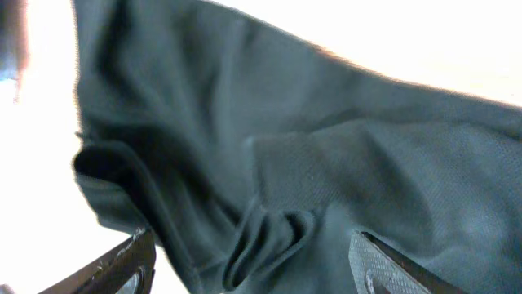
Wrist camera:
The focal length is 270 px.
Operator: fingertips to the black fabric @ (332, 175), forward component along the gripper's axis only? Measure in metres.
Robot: 0.038 m forward.
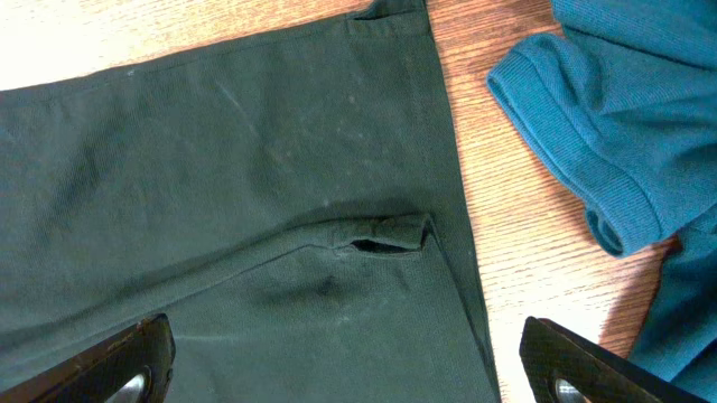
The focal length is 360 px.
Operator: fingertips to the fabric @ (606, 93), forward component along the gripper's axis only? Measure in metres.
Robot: 0.112 m forward.
